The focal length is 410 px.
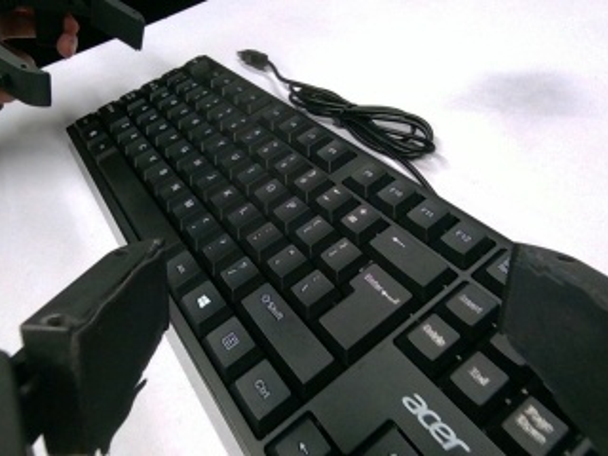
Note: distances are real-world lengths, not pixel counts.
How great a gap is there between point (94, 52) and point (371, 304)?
44.9 cm

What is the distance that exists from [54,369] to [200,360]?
108 millimetres

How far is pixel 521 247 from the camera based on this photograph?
90 millimetres

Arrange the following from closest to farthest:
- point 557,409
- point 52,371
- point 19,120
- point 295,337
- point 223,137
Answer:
point 52,371 < point 557,409 < point 295,337 < point 223,137 < point 19,120

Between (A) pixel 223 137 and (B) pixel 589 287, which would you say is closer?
(B) pixel 589 287

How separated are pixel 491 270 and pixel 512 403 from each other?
0.155ft

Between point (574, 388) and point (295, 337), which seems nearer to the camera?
point (574, 388)

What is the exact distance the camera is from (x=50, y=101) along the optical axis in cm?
22.9

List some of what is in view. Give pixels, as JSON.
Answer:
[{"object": "cable", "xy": [356, 114]}]

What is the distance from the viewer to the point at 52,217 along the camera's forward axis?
261 millimetres

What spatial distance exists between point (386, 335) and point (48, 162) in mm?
288

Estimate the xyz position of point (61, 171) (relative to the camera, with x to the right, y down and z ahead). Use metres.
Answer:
(-0.178, -0.041, 0.296)

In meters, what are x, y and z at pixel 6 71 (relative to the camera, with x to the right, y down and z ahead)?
(-0.163, -0.086, 0.220)

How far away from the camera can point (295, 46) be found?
14.32 inches

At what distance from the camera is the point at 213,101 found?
28.3 cm

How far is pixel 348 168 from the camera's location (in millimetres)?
215

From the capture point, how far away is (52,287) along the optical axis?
219mm

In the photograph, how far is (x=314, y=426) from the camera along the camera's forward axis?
0.440 ft
